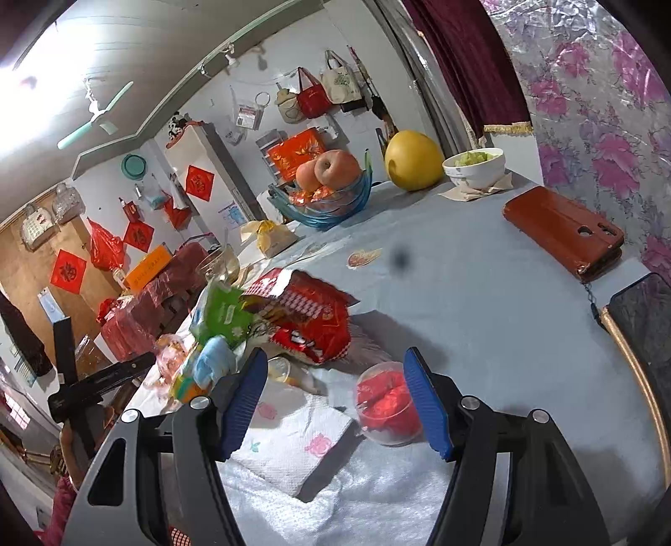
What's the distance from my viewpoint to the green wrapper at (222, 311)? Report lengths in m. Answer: 0.268 m from the camera.
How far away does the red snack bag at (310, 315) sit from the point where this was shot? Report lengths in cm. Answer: 17.2 cm from the camera.
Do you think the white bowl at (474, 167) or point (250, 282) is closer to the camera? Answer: The nearer one is the white bowl at (474, 167).
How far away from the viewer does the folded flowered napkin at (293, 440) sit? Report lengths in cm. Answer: Estimated at 16.5 cm.
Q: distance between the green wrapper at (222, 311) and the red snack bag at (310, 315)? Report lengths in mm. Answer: It's about 147 mm.
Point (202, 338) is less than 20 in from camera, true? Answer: yes
